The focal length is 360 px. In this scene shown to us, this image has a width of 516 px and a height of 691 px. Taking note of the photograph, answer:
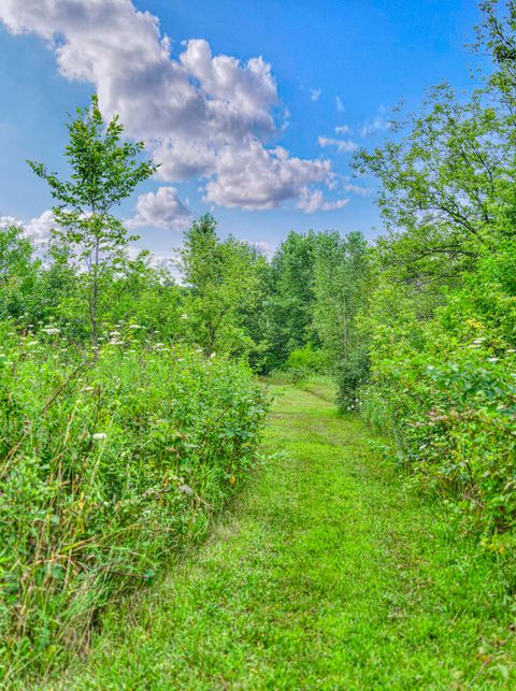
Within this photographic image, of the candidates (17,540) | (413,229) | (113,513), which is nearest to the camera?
(17,540)

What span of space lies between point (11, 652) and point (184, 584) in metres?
1.09

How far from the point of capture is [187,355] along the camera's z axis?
5688 millimetres

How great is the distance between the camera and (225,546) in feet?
10.5

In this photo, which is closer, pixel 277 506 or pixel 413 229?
pixel 277 506

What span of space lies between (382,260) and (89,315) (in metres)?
10.5

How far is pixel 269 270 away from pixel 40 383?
35.5 meters

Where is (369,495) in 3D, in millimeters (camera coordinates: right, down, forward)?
(1397, 1890, 4531)

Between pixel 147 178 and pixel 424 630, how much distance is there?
814cm

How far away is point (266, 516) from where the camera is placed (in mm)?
3873

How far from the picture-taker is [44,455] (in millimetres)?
2674

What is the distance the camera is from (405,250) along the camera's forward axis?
12969mm

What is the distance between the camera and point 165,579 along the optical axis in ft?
8.98

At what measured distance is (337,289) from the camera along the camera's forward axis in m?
20.8

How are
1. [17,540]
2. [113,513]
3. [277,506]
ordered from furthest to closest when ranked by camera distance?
[277,506]
[113,513]
[17,540]

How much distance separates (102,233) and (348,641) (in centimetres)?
750

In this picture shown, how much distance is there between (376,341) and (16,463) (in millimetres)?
6247

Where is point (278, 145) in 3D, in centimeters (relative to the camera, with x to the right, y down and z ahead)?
(85, -815, 1471)

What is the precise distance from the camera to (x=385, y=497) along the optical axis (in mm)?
4488

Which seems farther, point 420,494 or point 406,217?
point 406,217

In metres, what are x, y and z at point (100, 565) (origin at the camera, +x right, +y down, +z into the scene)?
(-1.02, 1.43, 2.35)

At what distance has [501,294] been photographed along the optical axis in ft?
19.7
